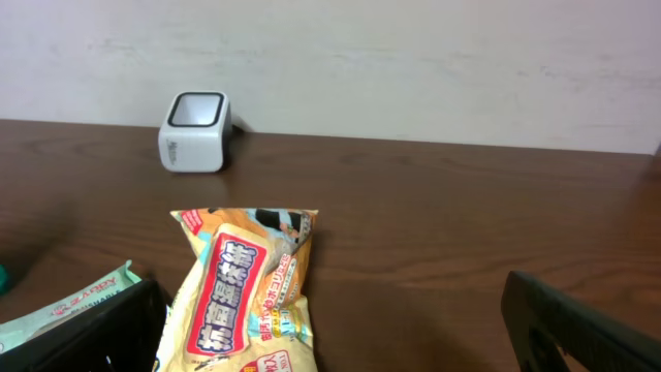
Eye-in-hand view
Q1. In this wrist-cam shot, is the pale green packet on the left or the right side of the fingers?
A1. Left.

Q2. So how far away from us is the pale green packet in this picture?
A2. Around 22.4 cm.

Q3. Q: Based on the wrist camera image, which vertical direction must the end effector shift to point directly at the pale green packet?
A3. Down.

